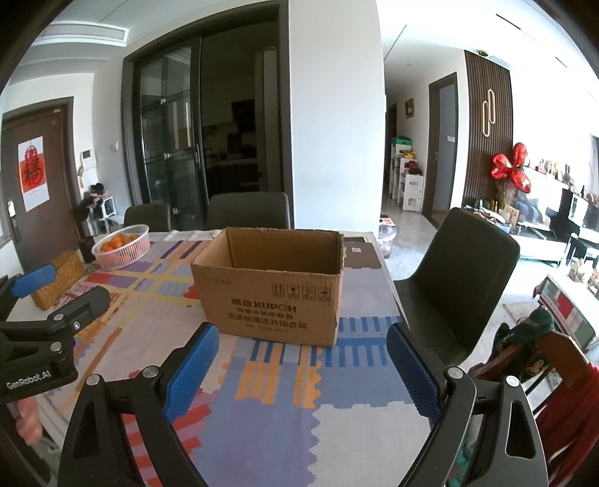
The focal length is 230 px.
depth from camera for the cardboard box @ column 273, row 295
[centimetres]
Roughly 32.6cm.
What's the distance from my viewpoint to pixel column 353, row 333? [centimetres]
Roughly 40.0cm.
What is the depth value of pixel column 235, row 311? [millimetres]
Roughly 359mm.
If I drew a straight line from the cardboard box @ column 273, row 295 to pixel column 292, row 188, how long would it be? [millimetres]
Roughly 1286mm.
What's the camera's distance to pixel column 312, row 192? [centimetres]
Roughly 150.2cm.
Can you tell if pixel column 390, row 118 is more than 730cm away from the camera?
No.
